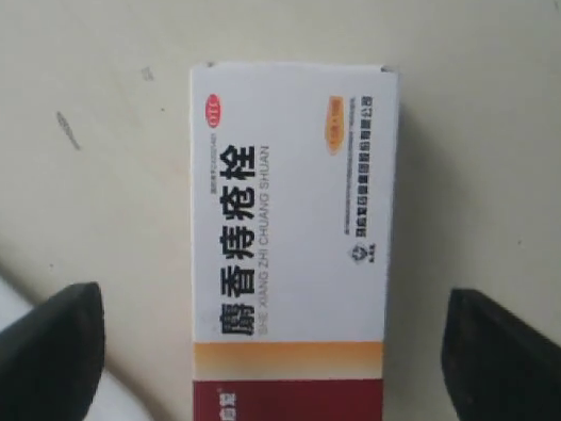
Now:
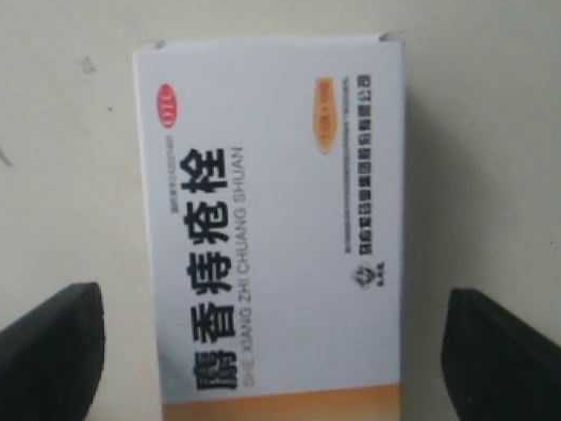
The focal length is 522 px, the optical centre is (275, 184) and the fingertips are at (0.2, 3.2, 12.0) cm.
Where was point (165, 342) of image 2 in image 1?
[199, 293]
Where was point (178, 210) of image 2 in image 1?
[216, 192]
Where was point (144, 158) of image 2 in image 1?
[192, 149]
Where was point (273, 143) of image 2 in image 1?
[293, 144]
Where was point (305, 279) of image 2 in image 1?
[311, 252]
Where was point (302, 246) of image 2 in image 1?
[311, 227]
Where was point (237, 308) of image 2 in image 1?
[257, 272]
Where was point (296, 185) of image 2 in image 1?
[309, 179]
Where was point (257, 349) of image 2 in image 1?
[270, 305]
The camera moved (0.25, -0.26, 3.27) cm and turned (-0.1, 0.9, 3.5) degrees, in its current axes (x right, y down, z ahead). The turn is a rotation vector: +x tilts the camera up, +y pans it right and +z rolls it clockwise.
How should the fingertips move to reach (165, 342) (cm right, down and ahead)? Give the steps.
In image 1: (199, 293)
Lens distortion: small
Corrected for the turn = (199, 293) rotated by (0.1, -0.9, -3.5) degrees = (197, 297)
Parallax in y = 297 - 342 = -45 px
Pixels from centre = 297 - 184 = 113 px
Depth = (focal length * move down - pixels from centre * move ahead) / parallax = (522 * (-0.26) - 113 * 3.27) / (-45) = (-135.72 - 369.51) / (-45) = -505.23 / (-45) = 11.2 cm
Right of the camera = (x - centre x) * depth / focal length = (165 - 275) * 11.2 / 522 = -2.4 cm
Down from the camera = (y - centre y) * depth / focal length = (342 - 184) * 11.2 / 522 = 3.4 cm
From the fingertips = (right, down, depth) - fingertips = (-2.4, 3.4, 11.2) - (0.2, 3.2, 12.0) = (-2.6, 0.2, -0.8) cm
If I closed now, would that point be between the fingertips? maybe
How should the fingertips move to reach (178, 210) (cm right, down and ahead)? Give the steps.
In image 1: (216, 192)
Lens distortion: small
Corrected for the turn = (216, 192) rotated by (0.1, -0.9, -3.5) degrees = (208, 195)
Parallax in x = 208 - 178 = 30 px
Pixels from centre = 208 - 275 = -67 px
Depth = (focal length * move right - pixels from centre * move ahead) / parallax = (522 * 0.25 - (-67) * 3.27) / 30 = (130.5 - (-219.09)) / 30 = 349.59 / 30 = 11.7 cm
Right of the camera = (x - centre x) * depth / focal length = (178 - 275) * 11.7 / 522 = -2.2 cm
Down from the camera = (y - centre y) * depth / focal length = (210 - 184) * 11.7 / 522 = 0.6 cm
From the fingertips = (right, down, depth) - fingertips = (-2.2, 0.6, 11.7) - (0.2, 3.2, 12.0) = (-2.4, -2.6, -0.3) cm
If I closed now, would that point be between the fingertips? no
